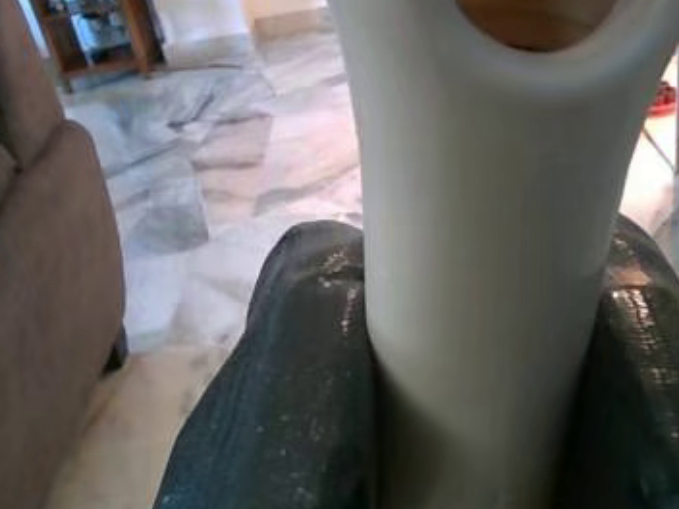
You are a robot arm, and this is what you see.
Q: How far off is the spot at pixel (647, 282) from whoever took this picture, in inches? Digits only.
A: 2.9
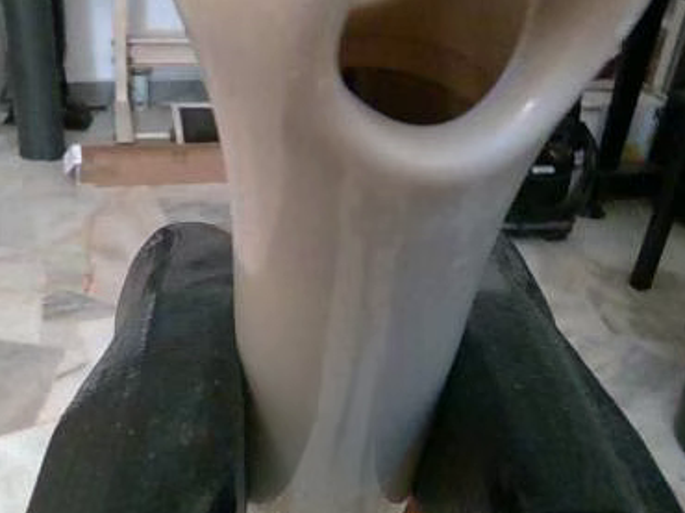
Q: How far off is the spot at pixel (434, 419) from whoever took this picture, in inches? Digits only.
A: 3.0
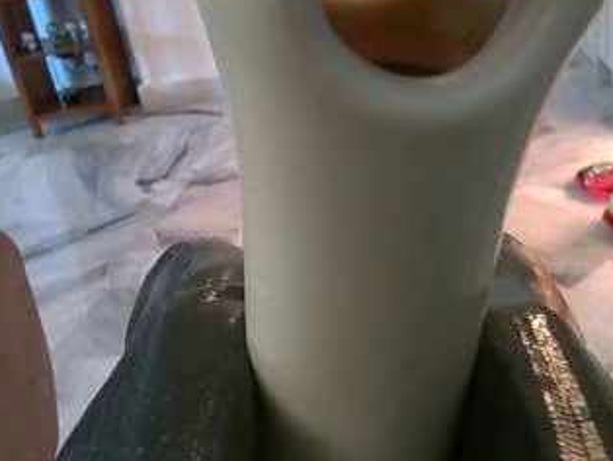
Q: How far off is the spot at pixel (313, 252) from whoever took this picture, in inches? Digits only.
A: 2.4
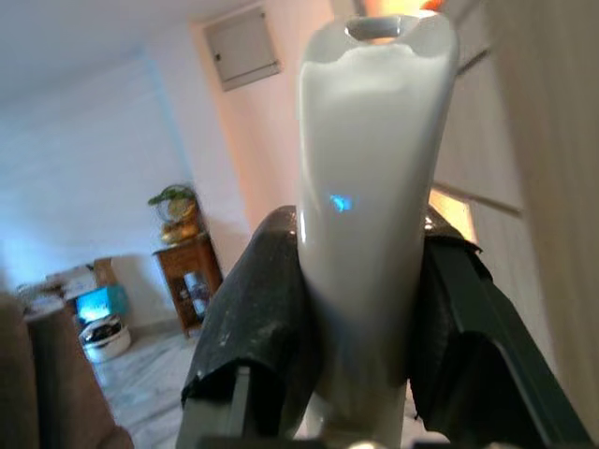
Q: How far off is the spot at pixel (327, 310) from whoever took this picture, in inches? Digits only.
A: 2.5
